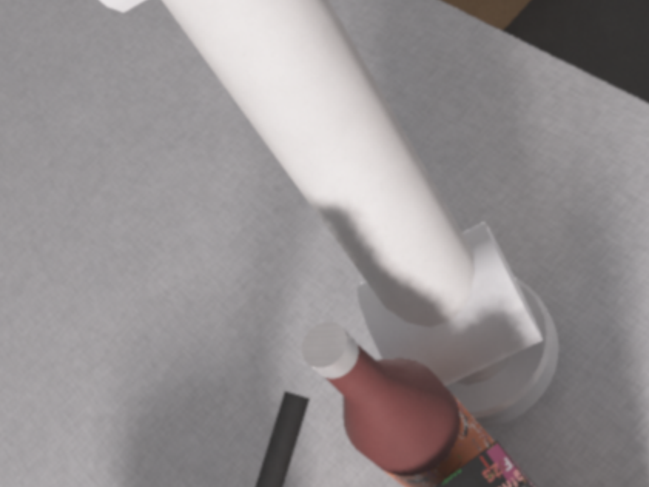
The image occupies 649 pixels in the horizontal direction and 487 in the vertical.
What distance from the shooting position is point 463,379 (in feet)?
2.606

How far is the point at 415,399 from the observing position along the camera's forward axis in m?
0.620

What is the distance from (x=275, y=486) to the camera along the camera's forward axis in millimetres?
754

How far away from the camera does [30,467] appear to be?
1011mm

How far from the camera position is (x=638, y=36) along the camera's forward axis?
207.1cm

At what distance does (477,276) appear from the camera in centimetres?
71.9

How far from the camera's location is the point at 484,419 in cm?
79.4

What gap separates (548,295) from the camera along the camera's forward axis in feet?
2.794

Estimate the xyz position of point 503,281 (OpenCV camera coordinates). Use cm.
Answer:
(13.7, 2.9, 71.4)

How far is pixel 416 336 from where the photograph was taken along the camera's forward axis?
72.7 cm
